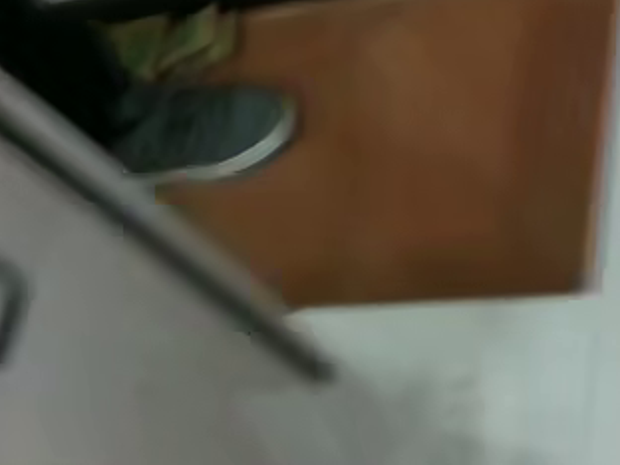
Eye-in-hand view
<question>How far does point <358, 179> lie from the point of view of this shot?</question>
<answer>The depth of point <358, 179> is 578 millimeters.</answer>
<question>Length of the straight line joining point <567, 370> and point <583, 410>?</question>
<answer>Point <567, 370> and point <583, 410> are 15 millimeters apart.</answer>
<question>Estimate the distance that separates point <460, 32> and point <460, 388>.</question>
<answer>Measured in 3D, the distance from point <460, 32> to point <460, 388> is 255 millimeters.</answer>
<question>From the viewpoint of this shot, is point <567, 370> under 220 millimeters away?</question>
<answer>no</answer>
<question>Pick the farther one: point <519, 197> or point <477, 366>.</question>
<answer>Of point <519, 197> and point <477, 366>, the one with the larger depth is point <519, 197>.</answer>
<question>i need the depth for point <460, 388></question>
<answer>From the lens, point <460, 388> is about 382 millimeters away.</answer>
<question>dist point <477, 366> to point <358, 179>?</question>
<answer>The straight-line distance between point <477, 366> and point <358, 179> is 209 millimeters.</answer>
